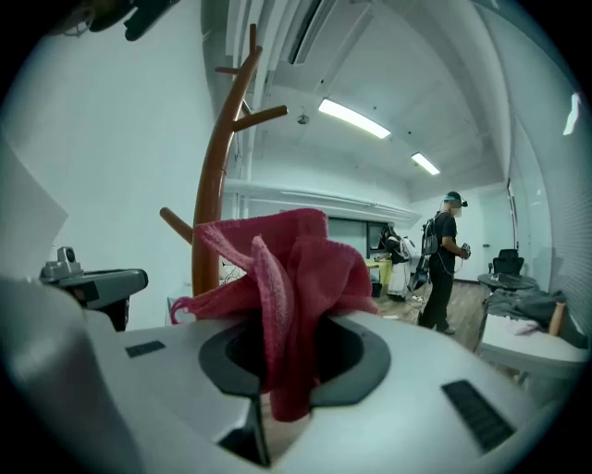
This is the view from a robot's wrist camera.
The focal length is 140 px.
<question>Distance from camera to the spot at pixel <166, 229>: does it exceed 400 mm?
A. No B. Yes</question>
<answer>B</answer>
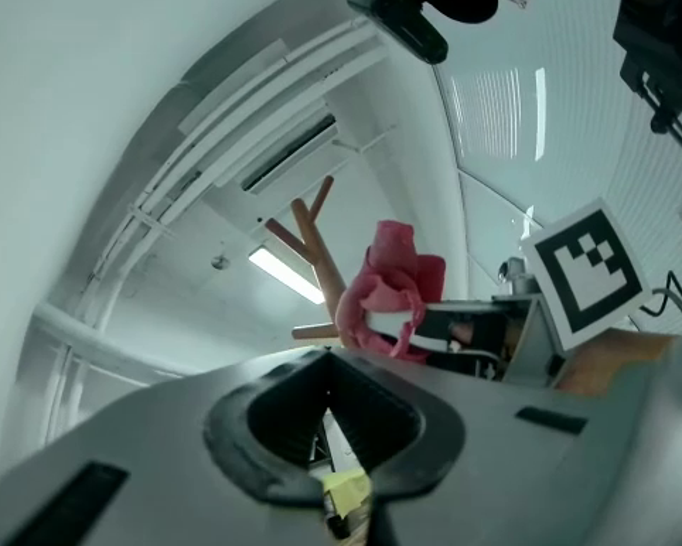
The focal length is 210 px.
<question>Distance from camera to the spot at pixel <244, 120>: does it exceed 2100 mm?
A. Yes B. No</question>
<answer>B</answer>
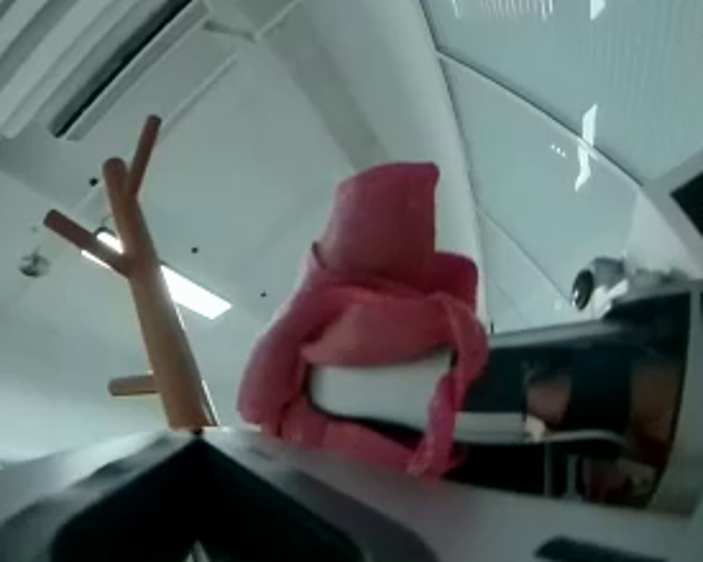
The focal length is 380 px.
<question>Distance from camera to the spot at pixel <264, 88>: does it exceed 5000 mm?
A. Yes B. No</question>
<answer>B</answer>
